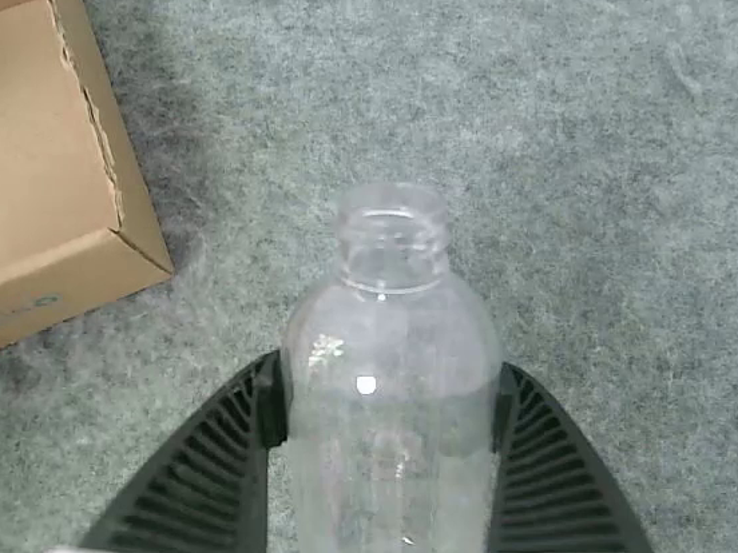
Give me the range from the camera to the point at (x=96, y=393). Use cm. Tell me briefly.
23.9 cm, roughly.
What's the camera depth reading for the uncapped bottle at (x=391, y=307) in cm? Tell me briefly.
The uncapped bottle at (x=391, y=307) sits about 13.2 cm away.
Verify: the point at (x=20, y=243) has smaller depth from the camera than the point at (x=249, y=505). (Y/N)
N
